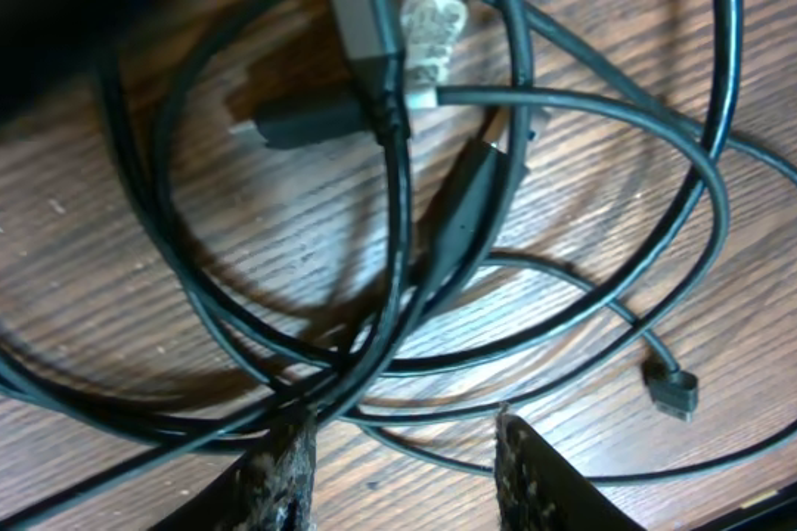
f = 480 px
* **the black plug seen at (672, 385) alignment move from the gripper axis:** Right: 91 mm, then down: 38 mm.
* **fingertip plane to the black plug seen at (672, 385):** 61 mm.
